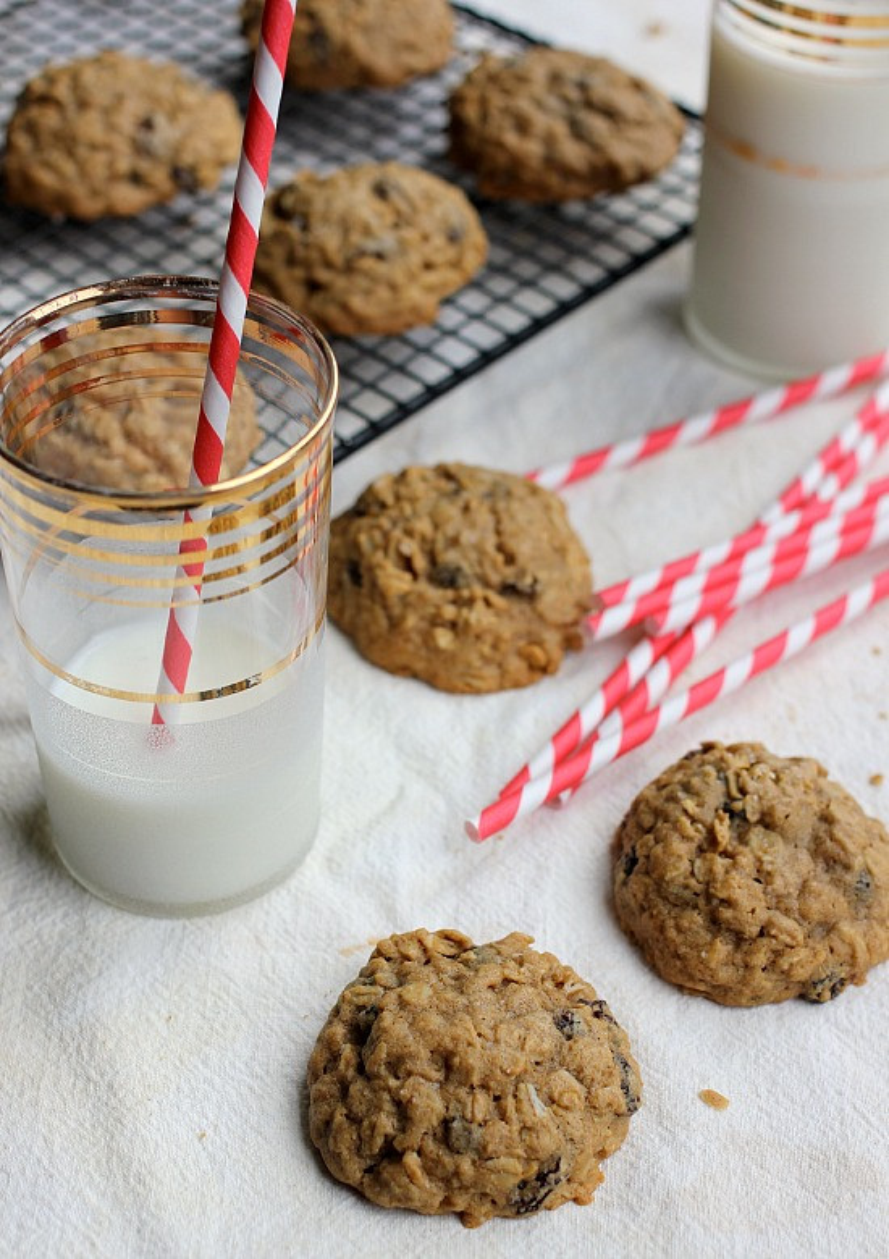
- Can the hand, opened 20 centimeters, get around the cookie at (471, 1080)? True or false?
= true
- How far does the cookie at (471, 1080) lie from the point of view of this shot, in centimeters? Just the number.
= 47.7
